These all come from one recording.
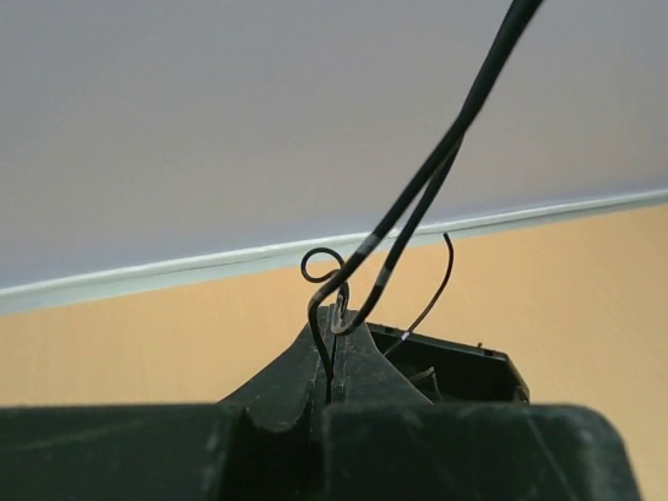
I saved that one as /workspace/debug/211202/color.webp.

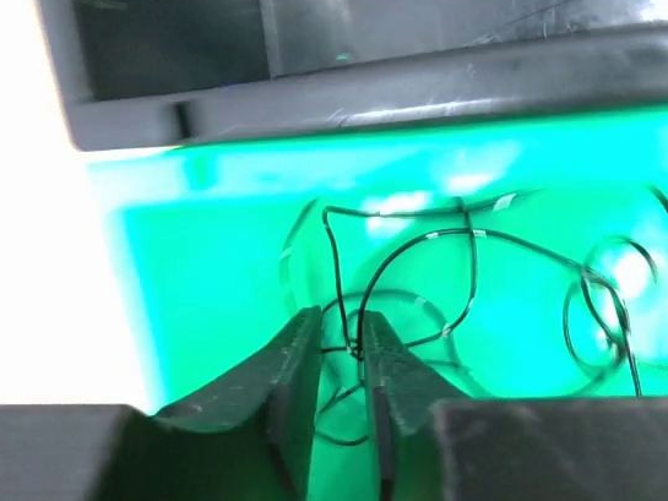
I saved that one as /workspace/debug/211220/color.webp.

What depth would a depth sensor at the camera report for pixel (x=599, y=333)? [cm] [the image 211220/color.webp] 14 cm
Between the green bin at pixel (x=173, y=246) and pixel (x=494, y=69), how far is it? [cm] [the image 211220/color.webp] 8 cm
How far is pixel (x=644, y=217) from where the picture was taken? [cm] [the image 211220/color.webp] 13 cm
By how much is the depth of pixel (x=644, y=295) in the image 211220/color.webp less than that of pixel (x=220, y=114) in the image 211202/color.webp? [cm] 29 cm
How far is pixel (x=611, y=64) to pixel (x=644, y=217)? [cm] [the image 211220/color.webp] 9 cm
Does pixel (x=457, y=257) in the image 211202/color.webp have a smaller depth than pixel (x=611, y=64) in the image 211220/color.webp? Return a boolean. false
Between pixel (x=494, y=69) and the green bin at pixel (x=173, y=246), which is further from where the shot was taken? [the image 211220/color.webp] the green bin at pixel (x=173, y=246)
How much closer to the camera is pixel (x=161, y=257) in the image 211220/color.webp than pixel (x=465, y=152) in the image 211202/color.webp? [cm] 43 cm
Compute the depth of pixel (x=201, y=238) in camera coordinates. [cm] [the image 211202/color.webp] 54 cm
